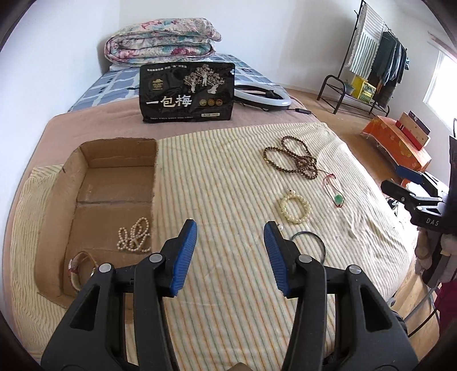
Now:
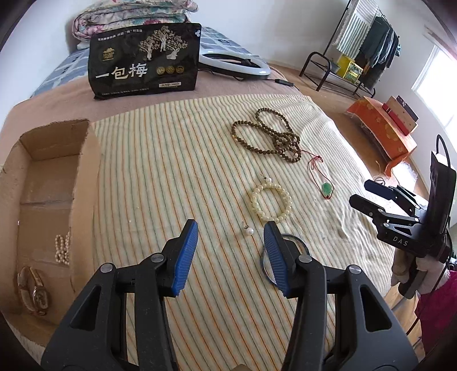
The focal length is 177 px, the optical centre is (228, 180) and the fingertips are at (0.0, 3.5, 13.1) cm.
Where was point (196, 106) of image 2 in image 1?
[234, 134]
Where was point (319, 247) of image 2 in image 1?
[333, 244]
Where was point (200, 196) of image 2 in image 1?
[244, 202]
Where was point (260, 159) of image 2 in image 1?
[286, 176]
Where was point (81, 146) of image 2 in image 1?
[155, 159]
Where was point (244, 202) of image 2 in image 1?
[276, 207]
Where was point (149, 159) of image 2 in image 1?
[202, 175]
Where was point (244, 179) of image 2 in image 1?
[275, 191]
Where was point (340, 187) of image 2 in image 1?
[350, 198]
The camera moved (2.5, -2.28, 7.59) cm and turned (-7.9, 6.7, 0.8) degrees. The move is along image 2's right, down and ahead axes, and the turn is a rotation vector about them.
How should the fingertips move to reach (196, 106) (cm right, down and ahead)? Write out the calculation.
Same point in image 1: (234, 134)
Lens distortion: too large to triangulate
Depth by eye: about 30.4 cm
Right of the camera: about -6.1 cm
Down from the camera: about -13.7 cm
Offset = (right, down, depth) - fingertips = (-6.1, -13.7, 30.4) - (0.0, 3.5, 13.1) = (-6.1, -17.2, 17.3) cm
Between the fingers? no
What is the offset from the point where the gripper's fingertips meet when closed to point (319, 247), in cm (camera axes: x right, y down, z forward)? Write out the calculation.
Same point in image 1: (333, 244)
Lens distortion: significant, but it mostly cancels in the depth
Corrected for the turn = (333, 244) rotated by (7.9, -6.7, -0.8) degrees = (304, 214)
Shift in y = 214 - 247 = -33 px
Pixels from centre = 214 - 180 = 34 px
Depth = (focal length * move down - pixels from centre * move ahead) / shift = (177 * (-2.28) - 34 * 7.59) / (-33) = (-403.56 - 258.06) / (-33) = -661.62 / (-33) = 20.0 cm
Right of the camera: about 11.9 cm
Down from the camera: about 9.0 cm
Offset = (right, down, depth) - fingertips = (11.9, 9.0, 20.0) - (0.0, 3.5, 13.1) = (11.9, 5.5, 6.9) cm
Between the fingers? no
